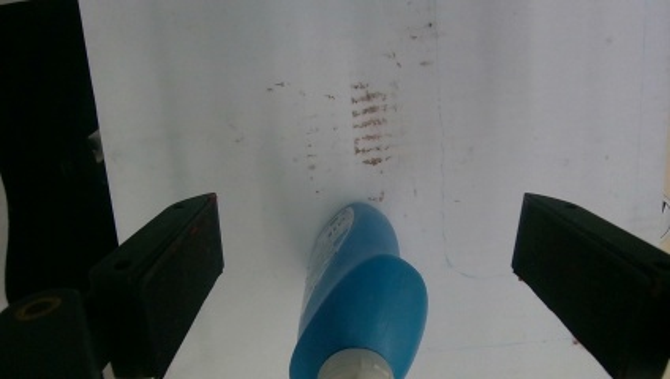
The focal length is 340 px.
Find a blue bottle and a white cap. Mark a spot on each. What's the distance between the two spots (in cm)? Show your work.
Blue bottle: pixel (365, 297), depth ≈ 15.4 cm
White cap: pixel (354, 363), depth ≈ 13.7 cm
Gap in the image plane ≈ 2.2 cm
Depth gap = 15.4 - 13.7 = 1.7 cm
Total distance = √(gap in the image plane² + depth gap²) = √(2.2² + 1.7²) = 2.8 cm
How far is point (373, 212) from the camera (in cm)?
29.4
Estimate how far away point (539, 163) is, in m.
0.31
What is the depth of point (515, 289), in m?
0.33
